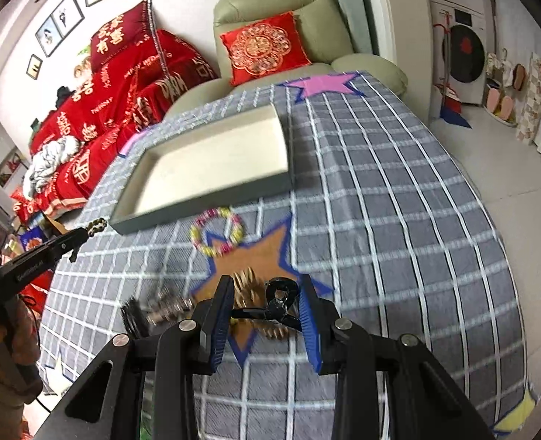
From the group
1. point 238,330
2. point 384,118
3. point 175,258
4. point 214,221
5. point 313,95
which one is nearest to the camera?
point 238,330

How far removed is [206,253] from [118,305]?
15.1 cm

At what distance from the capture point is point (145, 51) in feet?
3.737

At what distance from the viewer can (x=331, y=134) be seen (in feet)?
1.068

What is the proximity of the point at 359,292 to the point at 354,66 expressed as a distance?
86.9cm

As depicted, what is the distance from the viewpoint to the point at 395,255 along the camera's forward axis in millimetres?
192

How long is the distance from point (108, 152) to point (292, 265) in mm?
1426

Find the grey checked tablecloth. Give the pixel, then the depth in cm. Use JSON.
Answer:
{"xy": [399, 232], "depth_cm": 20.6}

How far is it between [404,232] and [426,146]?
16.6cm

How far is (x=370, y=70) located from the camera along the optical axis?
24.23 inches

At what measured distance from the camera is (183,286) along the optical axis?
9.29 inches

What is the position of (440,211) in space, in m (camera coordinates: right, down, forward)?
(0.192, -0.011, 0.204)

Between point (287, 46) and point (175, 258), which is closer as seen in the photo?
point (175, 258)

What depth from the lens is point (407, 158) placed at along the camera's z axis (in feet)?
0.865

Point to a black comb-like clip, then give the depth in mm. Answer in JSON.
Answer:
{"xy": [131, 315], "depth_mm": 219}

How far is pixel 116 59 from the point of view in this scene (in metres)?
1.137

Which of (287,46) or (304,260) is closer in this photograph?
(304,260)

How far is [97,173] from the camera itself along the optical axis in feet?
3.877

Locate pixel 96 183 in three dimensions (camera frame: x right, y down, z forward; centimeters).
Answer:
(-122.0, -27.0, 124.0)
